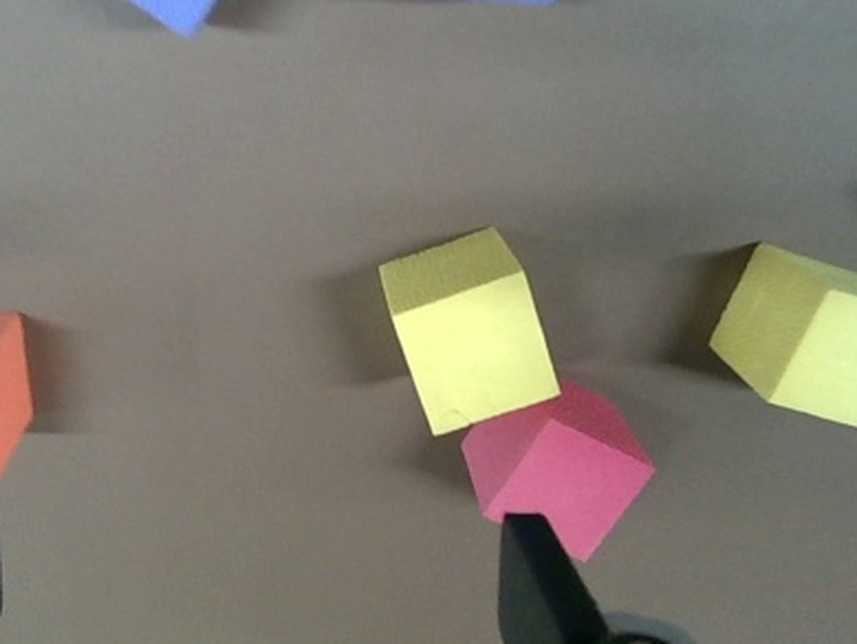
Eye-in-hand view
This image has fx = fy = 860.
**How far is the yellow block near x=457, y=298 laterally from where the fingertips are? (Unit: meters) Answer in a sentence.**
The left/right gap between the gripper fingers and the yellow block near x=457, y=298 measures 0.075 m to the right.

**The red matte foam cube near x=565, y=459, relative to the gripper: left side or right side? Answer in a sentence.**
To reach the red matte foam cube near x=565, y=459, the hand has to go right.

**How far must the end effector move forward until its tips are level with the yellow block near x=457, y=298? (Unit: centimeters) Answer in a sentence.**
Depth-wise, along the approach, the yellow block near x=457, y=298 lies in front of the fingers by 20.3 cm.

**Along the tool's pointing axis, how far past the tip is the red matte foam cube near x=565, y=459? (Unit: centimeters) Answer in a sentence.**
To be level with the red matte foam cube near x=565, y=459, the gripper must still advance 22.2 cm.

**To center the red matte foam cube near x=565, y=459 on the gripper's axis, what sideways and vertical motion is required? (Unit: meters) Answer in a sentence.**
The in-plane displacement from the gripper axis to the red matte foam cube near x=565, y=459 amounts to 0.130 m to the right and 0.062 m down.

